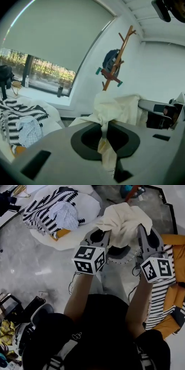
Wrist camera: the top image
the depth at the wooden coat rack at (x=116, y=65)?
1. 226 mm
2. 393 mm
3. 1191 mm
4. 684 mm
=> 2
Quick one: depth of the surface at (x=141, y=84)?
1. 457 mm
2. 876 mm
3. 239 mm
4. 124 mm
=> 2
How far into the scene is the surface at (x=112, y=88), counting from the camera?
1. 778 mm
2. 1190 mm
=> 2
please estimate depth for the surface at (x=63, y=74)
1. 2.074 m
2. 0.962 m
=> 2
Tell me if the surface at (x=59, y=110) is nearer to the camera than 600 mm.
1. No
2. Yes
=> 1
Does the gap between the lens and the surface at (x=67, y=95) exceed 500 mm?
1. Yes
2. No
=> 1
